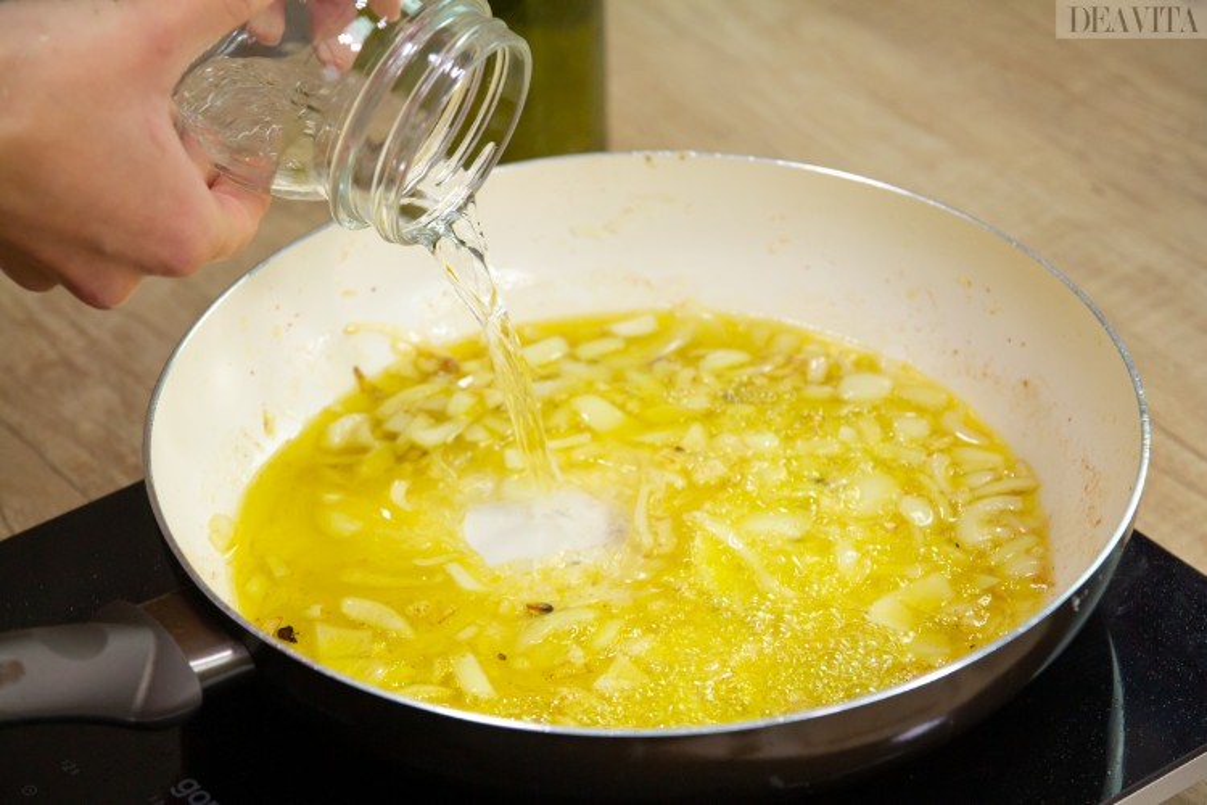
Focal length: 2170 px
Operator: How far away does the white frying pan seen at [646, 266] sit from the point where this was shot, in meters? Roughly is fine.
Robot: 0.66 m
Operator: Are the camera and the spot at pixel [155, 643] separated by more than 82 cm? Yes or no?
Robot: no
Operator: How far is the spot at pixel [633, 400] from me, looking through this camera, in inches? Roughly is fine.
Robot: 24 in
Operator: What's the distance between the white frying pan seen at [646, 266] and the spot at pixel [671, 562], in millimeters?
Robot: 135 mm
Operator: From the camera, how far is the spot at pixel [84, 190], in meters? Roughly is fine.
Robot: 0.49 m
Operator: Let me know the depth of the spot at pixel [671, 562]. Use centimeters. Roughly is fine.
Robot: 55 cm
